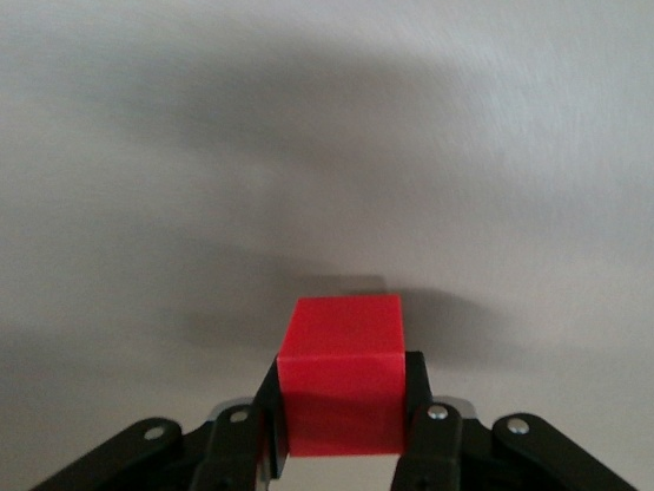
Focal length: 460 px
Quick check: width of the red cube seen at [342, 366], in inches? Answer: 1.4 inches
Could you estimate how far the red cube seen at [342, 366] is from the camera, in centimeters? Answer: 12.1 centimeters
